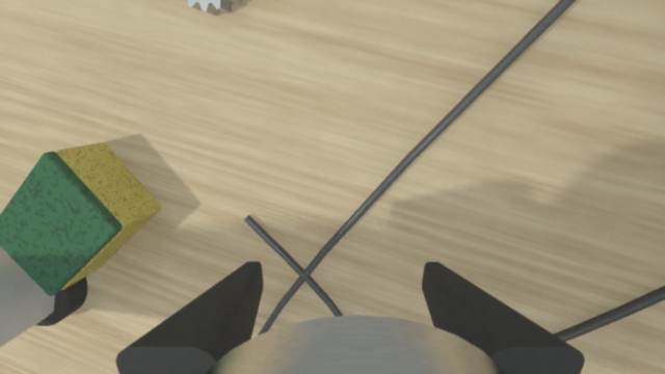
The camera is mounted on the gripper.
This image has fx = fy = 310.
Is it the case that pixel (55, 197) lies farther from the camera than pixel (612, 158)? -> yes
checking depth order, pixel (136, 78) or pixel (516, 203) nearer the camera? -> pixel (516, 203)
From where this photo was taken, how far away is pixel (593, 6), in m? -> about 0.136 m
